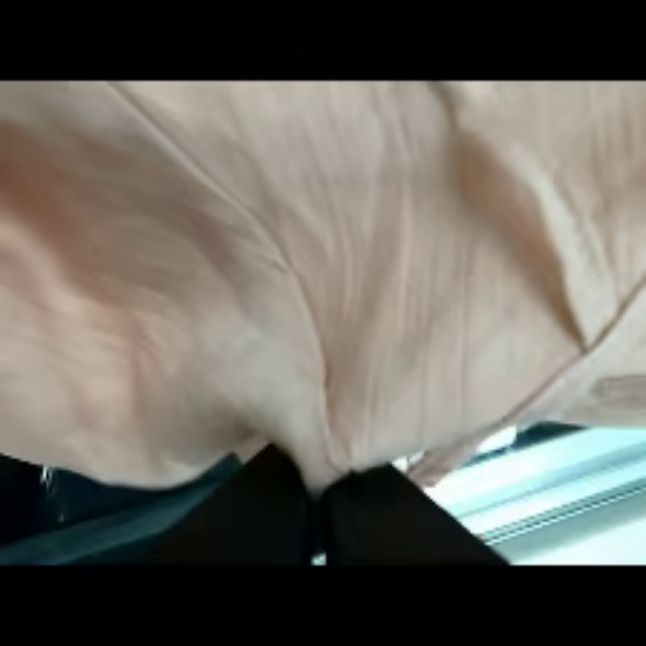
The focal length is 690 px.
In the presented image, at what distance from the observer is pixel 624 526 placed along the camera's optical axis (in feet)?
0.89

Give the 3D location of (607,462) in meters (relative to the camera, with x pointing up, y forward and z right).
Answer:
(-0.049, 0.261, 0.115)

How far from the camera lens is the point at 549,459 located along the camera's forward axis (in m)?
0.26

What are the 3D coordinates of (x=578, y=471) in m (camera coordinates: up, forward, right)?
(-0.052, 0.260, 0.104)

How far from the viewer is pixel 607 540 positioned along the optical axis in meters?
0.27

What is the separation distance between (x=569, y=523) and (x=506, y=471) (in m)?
0.04

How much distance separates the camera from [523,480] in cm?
25.5

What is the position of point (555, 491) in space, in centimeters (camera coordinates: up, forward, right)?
(-5.9, 26.1, 9.6)

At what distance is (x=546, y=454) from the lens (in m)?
0.25

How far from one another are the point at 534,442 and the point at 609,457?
0.04 meters

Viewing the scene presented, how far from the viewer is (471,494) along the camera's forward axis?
0.823 ft

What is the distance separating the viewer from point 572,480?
261 mm

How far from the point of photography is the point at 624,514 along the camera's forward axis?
0.27 meters

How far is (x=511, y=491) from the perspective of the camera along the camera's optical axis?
25.6 cm
